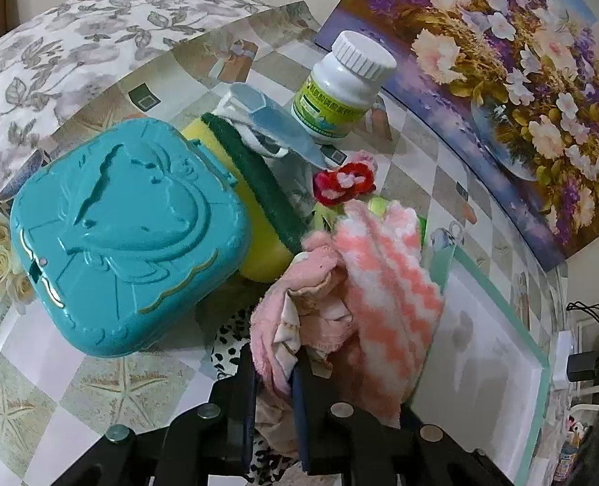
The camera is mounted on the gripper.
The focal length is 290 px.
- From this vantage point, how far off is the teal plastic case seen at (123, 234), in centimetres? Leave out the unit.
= 7.9
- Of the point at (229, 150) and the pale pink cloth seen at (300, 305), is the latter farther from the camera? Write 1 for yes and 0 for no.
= 0
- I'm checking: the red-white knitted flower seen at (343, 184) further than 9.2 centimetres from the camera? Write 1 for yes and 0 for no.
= 1
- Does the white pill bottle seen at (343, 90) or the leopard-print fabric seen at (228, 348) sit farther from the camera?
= white pill bottle
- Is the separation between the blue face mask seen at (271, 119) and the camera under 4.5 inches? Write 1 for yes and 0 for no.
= 0
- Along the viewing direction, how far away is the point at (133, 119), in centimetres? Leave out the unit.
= 10.0
